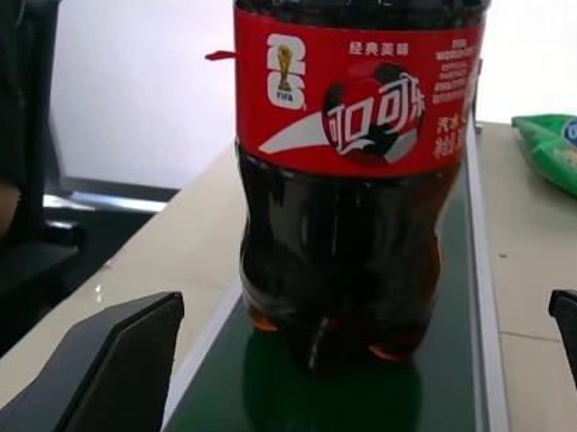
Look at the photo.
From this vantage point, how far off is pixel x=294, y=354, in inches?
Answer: 6.8 inches
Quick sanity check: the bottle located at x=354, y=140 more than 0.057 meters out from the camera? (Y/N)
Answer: Y
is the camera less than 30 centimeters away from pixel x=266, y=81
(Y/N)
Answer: Y
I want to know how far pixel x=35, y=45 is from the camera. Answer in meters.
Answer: 0.657 meters
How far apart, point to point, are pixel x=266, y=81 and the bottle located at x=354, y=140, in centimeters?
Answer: 2.7 centimeters
